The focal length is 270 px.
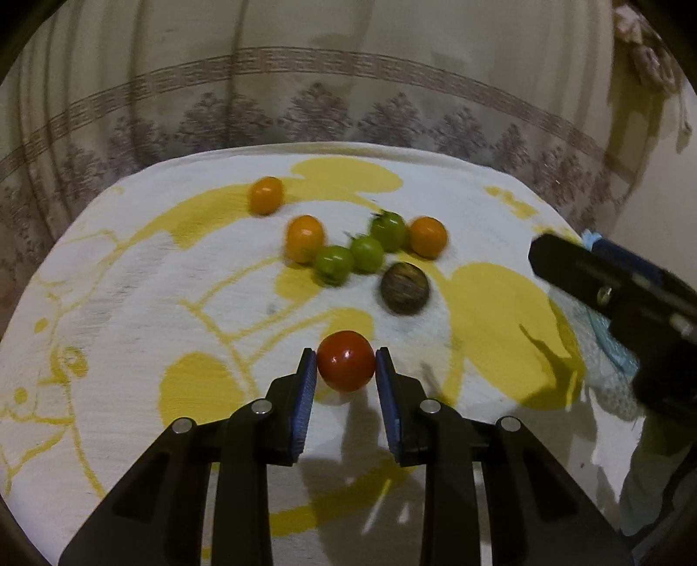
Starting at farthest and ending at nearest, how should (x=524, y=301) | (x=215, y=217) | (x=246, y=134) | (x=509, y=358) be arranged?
(x=246, y=134) → (x=215, y=217) → (x=524, y=301) → (x=509, y=358)

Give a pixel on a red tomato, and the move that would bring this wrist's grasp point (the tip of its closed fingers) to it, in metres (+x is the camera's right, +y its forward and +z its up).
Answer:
[346,359], offset (0.001, -0.014, 0.003)

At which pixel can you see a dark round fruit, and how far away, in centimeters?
(404,287), 18.1 centimeters

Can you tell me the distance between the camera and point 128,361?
0.129 m

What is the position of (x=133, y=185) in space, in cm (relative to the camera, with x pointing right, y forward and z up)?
(-31.6, 28.6, 15.2)

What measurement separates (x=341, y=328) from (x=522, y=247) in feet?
0.790

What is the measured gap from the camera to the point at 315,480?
108 mm

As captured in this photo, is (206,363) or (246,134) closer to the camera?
(206,363)

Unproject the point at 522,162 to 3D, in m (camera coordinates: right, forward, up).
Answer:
(0.447, 0.513, 0.313)

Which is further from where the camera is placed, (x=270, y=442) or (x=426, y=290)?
(x=426, y=290)

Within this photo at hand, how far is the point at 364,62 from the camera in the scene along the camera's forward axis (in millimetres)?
345

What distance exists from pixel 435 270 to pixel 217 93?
1.508 feet

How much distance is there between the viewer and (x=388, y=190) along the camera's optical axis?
12.47 inches

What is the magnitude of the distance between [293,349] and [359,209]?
6.87 inches

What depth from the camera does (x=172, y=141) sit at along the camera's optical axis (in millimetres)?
373

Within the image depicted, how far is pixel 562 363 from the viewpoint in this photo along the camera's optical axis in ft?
0.534

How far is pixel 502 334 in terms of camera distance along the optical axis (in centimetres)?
18.3

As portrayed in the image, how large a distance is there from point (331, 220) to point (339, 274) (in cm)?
8.7

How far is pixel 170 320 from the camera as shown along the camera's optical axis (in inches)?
6.19
